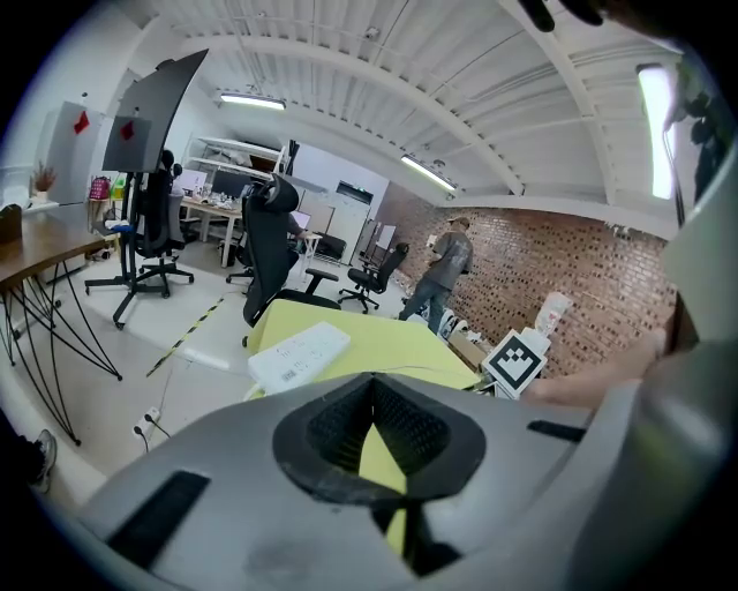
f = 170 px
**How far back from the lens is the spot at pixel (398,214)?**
roughly 580.9 cm

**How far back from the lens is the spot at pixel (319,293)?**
roughly 239.7 cm

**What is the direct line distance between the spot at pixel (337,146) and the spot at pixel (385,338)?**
roughly 382.8 cm

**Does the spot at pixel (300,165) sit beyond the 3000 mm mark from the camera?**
yes

